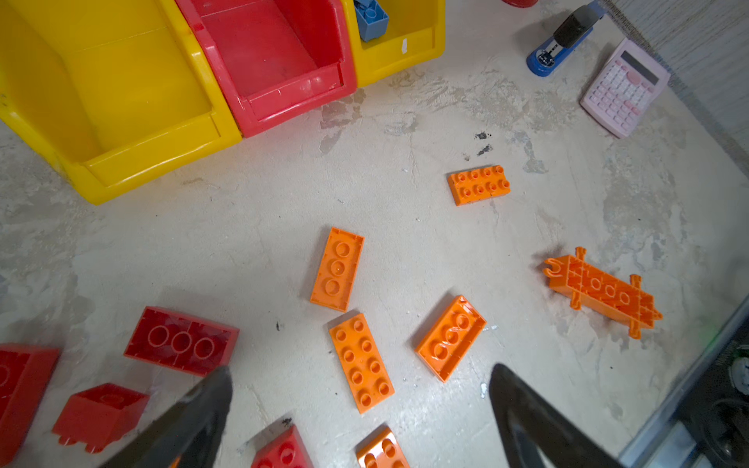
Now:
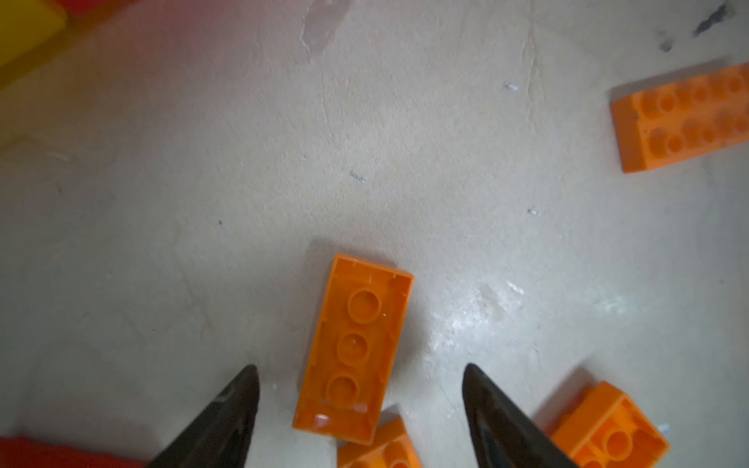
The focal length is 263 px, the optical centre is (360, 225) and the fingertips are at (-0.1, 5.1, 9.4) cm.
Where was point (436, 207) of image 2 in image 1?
[375, 215]
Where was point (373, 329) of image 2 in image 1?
[347, 260]
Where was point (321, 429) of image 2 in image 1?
[322, 303]
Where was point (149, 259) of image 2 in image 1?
[246, 231]
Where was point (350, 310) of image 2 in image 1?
[337, 251]
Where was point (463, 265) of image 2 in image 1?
[388, 241]
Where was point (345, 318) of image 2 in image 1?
[335, 254]
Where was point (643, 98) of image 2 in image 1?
[455, 176]
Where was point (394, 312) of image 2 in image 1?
[356, 252]
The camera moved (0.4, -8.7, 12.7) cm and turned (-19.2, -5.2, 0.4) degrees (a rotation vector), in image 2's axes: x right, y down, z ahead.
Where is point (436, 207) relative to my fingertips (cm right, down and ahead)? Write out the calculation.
Match in image 1: (375, 215)
Lens distortion: small
Without the rotation = (375, 215) rotated by (19.2, 5.2, -0.4) degrees = (401, 121)
Disparity in y = 121 - 207 = -86 px
Pixels from centre = 121 - 225 = -104 px
Depth = (focal length * move down - pixels from centre * move ahead) / disparity = (263 * (-8.7) - (-104) * 12.7) / (-86) = (-2288.1 - (-1320.8)) / (-86) = -967.3 / (-86) = 11.2 cm
Right of the camera = (x - centre x) * depth / focal length = (436 - 360) * 11.2 / 263 = 3.2 cm
Down from the camera = (y - centre y) * depth / focal length = (207 - 225) * 11.2 / 263 = -0.8 cm
Offset = (right, down, depth) - fingertips = (3.2, -0.8, 11.2) - (-0.1, 5.1, 9.4) = (3.3, -5.9, 1.8) cm
Would closing now pinch that exact spot? no
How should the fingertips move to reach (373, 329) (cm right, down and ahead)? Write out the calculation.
Match in image 1: (347, 260)
Lens distortion: small
Without the rotation = (347, 260) rotated by (19.2, 5.2, -0.4) degrees = (371, 171)
Disparity in y = 171 - 329 = -158 px
Pixels from centre = 171 - 225 = -54 px
Depth = (focal length * move down - pixels from centre * move ahead) / disparity = (263 * (-8.7) - (-54) * 12.7) / (-158) = (-2288.1 - (-685.8)) / (-158) = -1602.3 / (-158) = 10.1 cm
Right of the camera ≈ 0.5 cm
Down from the camera ≈ 3.8 cm
Offset = (right, down, depth) - fingertips = (0.5, 3.8, 10.1) - (-0.1, 5.1, 9.4) = (0.6, -1.3, 0.7) cm
Would closing now pinch that exact spot? maybe
